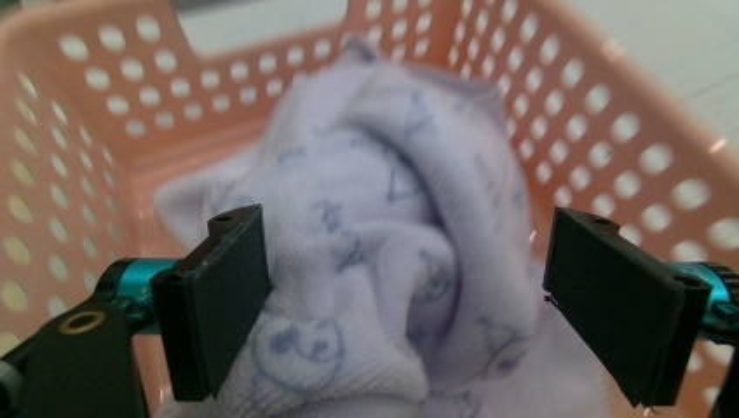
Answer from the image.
Report the depth difference of pixel (x=542, y=230) with respect to pixel (x=276, y=391). Answer in a sentence.
Taking pixel (x=276, y=391) as the reference, pixel (x=542, y=230) is farther away by 4.1 in.
Is the crumpled pale-lilac cloth seen at (x=393, y=262) farther from the camera than pixel (x=621, y=321)? Answer yes or no.
yes
what is distance of pixel (x=506, y=40) to the camera
Answer in a sentence.
Relative to the camera, pixel (x=506, y=40) sits at a depth of 7.1 in.
Relative to the camera, is pixel (x=664, y=326) farther off than pixel (x=434, y=30)? Answer yes or no.
no
Measure the crumpled pale-lilac cloth seen at (x=393, y=262) to pixel (x=664, y=326), straight line. Answer in a sentence.
distance from the crumpled pale-lilac cloth seen at (x=393, y=262) to pixel (x=664, y=326) is roughly 2.3 in
What's the depth of pixel (x=225, y=134) in this frame? Answer in a sentence.
The range from the camera to pixel (x=225, y=134) is 8.5 in.
Pixel (x=506, y=40) and pixel (x=434, y=30): distance? Answer in a sentence.
The distance of pixel (x=506, y=40) from pixel (x=434, y=30) is about 2.0 in.
